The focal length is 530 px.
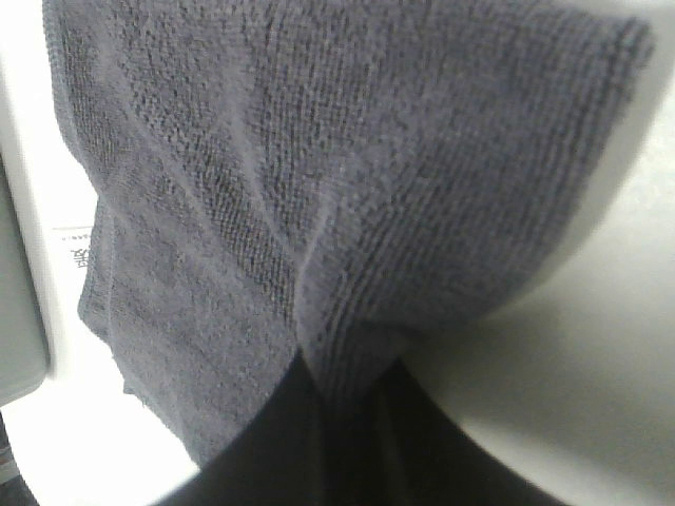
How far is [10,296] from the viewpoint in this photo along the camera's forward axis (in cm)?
25.9

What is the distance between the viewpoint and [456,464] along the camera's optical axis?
69 mm

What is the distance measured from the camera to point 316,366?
9.9 cm

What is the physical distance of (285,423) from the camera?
0.265 feet

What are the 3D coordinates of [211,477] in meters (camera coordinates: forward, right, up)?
(0.068, -0.016, -0.031)

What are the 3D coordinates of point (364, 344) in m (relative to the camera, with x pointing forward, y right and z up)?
(0.090, 0.005, -0.019)

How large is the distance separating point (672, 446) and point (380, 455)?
0.141ft

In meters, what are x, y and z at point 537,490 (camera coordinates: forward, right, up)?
(0.063, 0.024, -0.030)

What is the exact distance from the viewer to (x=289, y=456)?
7.2 cm

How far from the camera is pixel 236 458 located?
7.3 cm

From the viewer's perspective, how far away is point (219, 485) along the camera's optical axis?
6.5cm

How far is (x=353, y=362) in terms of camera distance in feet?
0.30

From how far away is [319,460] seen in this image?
0.237 ft
